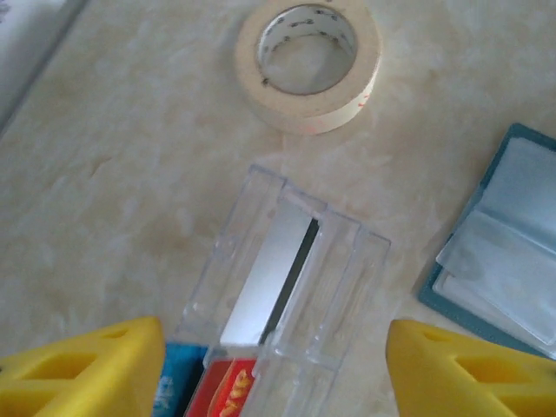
Sliding the silver-grey card located at [270, 278] over to the blue card located at [175, 382] would move it in the image in this vertical direction: down.
Increasing the gripper's distance from the blue card located at [175, 382] requires a lateral move to the right.
The photo shows the silver-grey card located at [270, 278], relative to the blue card located at [175, 382], on the right.
